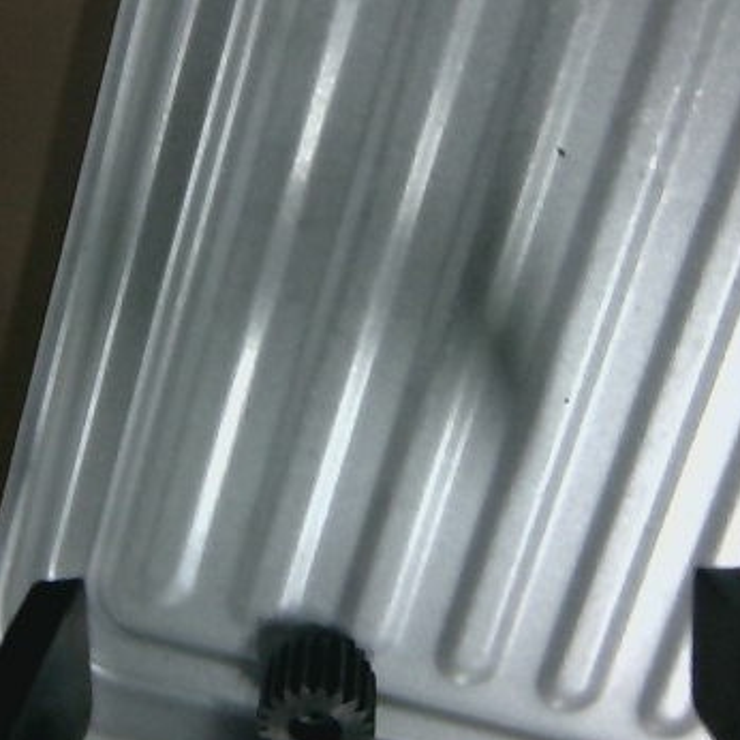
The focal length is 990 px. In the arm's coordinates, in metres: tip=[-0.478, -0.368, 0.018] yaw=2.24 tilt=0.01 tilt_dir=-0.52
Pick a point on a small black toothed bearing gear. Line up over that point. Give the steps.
Small black toothed bearing gear: at (317, 702)
Spot straight below the gripper: (375, 531)
Error right in the image ≈ -0.011 m
Error up in the image ≈ -0.027 m
Image right, in the arm's axes = (cos(yaw), sin(yaw)) = (cos(2.24), sin(2.24)) = (-0.620, 0.784)
Image up, in the arm's axes = (-sin(yaw), cos(yaw)) = (-0.784, -0.620)
Move = error right · image right + error up · image up = -0.011 · (-0.620, 0.784) + (-0.027) · (-0.784, -0.620) = (0.028, 0.008) m
Target = tip + move = (-0.478, -0.368) + (0.028, 0.008) = (-0.450, -0.360) m
Length of the move = √(0.028² + 0.008²) = 0.029 m
Lined up before moving (within 0.02 m)? 0.029 ≥ 0.02, so no
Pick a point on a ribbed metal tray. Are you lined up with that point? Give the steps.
Ribbed metal tray: at (527, 264)
Spot straight below the gripper: (375, 531)
Error right in the image ≈ 0.027 m
Error up in the image ≈ 0.050 m
Image right, in the arm's axes = (cos(yaw), sin(yaw)) = (cos(2.24), sin(2.24)) = (-0.620, 0.784)
Image up, in the arm's axes = (-sin(yaw), cos(yaw)) = (-0.784, -0.620)
Move = error right · image right + error up · image up = 0.027 · (-0.620, 0.784) + 0.050 · (-0.784, -0.620) = (-0.056, -0.010) m
Target = tip + move = (-0.478, -0.368) + (-0.056, -0.010) = (-0.534, -0.378) m
Length of the move = √((-0.056)² + (-0.010)²) = 0.057 m
Lined up (within 0.02 m)? 0.057 ≥ 0.02, so no
